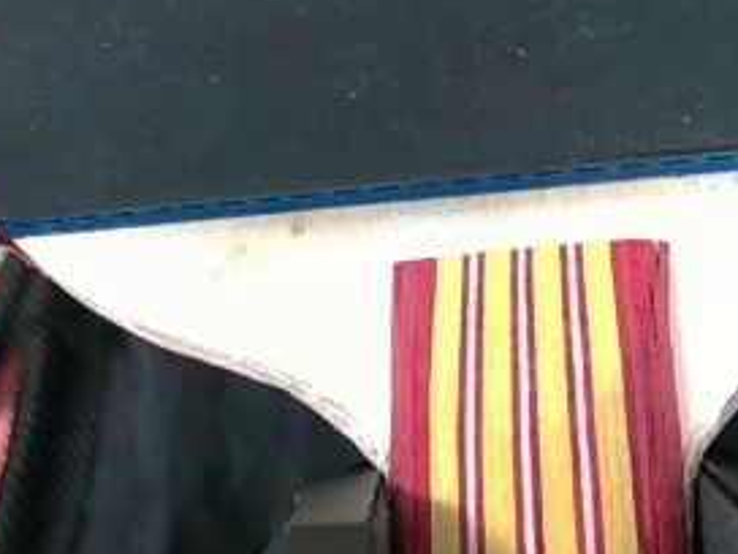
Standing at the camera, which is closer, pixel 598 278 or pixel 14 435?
pixel 598 278

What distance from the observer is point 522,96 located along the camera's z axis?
0.345ft

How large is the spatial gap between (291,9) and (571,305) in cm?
4.5

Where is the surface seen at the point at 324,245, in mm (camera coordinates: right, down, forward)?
(-4, -3, 104)

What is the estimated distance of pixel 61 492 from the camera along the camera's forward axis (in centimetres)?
14.3

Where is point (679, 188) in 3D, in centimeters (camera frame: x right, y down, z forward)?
(2.9, -0.8, 9.9)

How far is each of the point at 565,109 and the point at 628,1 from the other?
0.013 m

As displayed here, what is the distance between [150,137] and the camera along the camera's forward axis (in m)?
0.112

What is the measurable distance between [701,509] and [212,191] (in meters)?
0.056

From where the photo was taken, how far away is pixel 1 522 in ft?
0.464

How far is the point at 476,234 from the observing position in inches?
3.98

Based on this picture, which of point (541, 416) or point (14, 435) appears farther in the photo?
point (14, 435)

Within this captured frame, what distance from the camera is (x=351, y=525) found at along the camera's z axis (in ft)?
0.253

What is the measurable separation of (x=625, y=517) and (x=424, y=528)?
0.051 feet

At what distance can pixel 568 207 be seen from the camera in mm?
100

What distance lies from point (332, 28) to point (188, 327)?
0.111ft

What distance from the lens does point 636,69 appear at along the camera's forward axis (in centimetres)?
10.4

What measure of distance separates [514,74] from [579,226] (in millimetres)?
17

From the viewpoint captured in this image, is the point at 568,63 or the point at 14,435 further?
the point at 14,435

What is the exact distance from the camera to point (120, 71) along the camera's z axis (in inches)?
4.54

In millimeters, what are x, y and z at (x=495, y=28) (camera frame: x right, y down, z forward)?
(13, -24, 108)
